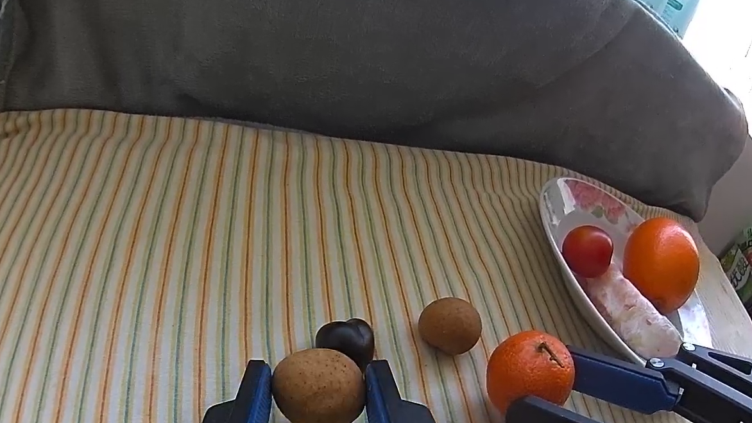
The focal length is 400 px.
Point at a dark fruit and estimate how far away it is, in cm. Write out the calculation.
Pixel: (352, 337)
Edges: (323, 325), (374, 351)
Size in the image = sqrt((374 - 323)^2 + (351 - 325)^2) = 57 px
Physical size ≈ 2.2 cm
Distance from the camera = focal length * physical size / size in the image = 400 * 2.2 / 57 = 15.4 cm
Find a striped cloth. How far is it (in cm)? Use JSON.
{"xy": [74, 279], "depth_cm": 15.0}
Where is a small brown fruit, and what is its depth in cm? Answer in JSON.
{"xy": [317, 386], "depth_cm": 11.2}
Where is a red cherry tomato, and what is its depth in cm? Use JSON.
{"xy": [588, 247], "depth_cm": 18.8}
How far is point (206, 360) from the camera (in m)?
0.143
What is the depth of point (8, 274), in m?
0.141
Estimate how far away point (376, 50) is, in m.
0.208
